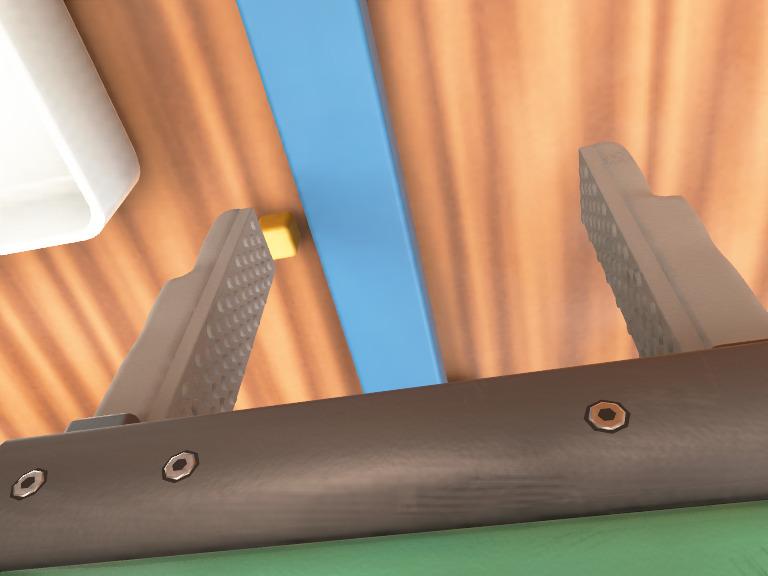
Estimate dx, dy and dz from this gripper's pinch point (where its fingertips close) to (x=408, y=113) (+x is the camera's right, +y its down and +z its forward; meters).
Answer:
(-0.001, -0.033, 0.029)

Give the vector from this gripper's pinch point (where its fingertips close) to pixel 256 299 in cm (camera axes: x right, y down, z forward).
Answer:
(-3.9, 2.2, -0.9)

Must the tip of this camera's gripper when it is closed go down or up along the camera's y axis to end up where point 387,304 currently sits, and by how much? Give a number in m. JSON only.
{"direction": "down", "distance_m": 0.025}

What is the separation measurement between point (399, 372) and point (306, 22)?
122mm

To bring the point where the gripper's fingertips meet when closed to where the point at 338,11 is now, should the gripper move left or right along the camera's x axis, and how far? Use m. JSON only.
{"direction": "left", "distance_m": 0.019}

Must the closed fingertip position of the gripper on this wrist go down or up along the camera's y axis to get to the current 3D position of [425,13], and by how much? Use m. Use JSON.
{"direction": "up", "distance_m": 0.056}

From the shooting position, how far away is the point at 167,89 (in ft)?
0.626

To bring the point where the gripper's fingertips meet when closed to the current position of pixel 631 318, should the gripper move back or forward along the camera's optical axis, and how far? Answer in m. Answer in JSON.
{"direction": "back", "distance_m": 0.043}

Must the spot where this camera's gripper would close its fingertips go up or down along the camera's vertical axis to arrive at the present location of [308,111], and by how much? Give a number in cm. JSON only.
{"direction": "up", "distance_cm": 2.8}

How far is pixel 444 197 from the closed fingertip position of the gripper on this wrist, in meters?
0.048

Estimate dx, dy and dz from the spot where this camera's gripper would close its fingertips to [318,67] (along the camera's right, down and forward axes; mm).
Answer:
(-25, -38, 2)

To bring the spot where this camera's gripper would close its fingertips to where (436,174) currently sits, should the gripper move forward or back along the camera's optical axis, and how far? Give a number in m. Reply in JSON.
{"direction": "forward", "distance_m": 0.041}

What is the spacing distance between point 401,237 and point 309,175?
0.034 metres

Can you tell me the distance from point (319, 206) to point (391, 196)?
0.071ft

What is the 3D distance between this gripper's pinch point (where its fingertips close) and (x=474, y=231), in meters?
0.057

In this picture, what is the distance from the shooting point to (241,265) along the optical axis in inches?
5.83

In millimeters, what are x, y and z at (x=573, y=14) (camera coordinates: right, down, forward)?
(52, -75, 174)

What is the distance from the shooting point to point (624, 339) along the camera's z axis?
0.795 ft

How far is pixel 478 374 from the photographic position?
256 millimetres

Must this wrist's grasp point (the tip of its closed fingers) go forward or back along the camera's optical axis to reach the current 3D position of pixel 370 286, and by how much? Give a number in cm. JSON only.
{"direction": "forward", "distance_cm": 4.3}
